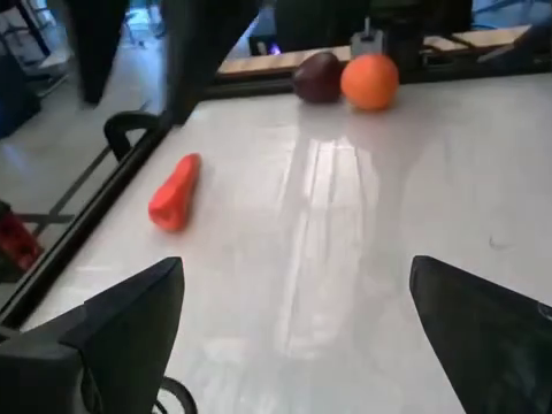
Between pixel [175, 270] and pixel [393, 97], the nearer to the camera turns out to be pixel [175, 270].
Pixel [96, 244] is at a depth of 0.42 m.
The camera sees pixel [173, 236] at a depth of 0.41 m.
